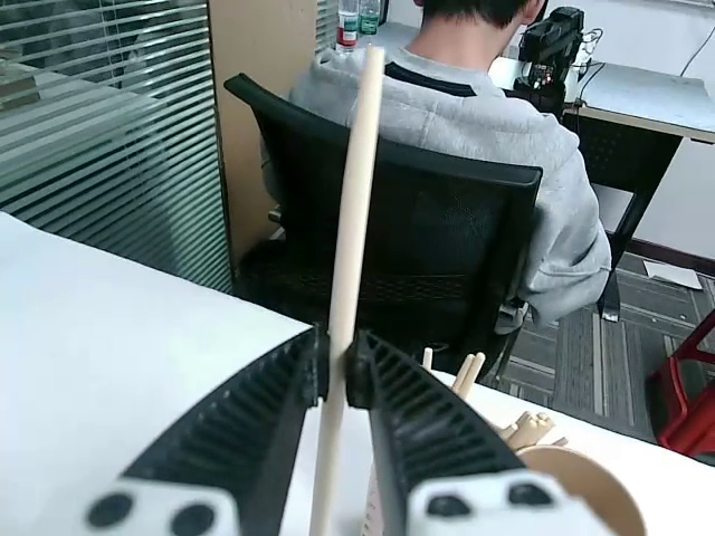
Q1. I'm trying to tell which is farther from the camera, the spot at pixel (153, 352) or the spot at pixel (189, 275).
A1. spot at pixel (189, 275)

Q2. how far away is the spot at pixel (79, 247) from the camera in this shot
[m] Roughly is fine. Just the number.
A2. 0.6

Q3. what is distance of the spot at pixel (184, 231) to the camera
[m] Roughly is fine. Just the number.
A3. 1.2

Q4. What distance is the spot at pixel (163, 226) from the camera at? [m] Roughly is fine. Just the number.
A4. 1.1

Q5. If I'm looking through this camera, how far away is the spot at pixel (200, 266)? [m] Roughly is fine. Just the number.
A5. 1.3

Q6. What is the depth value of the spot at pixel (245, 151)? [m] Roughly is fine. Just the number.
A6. 1.2

